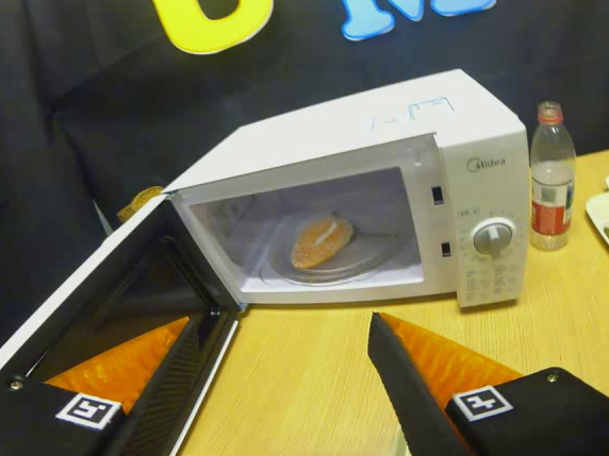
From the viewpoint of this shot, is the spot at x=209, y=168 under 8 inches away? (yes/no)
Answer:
No.
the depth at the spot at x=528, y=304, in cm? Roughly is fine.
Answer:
35 centimetres.
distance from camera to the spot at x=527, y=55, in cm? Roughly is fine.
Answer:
49 centimetres.
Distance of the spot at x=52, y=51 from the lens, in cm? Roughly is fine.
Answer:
67 centimetres.
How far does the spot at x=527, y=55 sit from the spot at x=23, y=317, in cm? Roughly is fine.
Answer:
161 centimetres.
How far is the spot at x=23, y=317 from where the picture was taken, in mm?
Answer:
828 millimetres.
